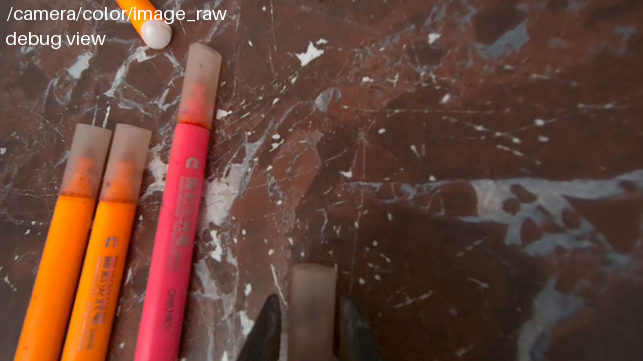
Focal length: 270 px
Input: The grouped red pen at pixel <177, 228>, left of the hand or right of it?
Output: Left.
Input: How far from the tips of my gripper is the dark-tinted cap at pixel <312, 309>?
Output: About 0.4 centimeters.
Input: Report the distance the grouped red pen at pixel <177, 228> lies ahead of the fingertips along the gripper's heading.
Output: About 2.7 centimeters.
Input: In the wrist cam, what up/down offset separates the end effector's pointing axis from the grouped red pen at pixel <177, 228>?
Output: Up by 1.1 centimeters.
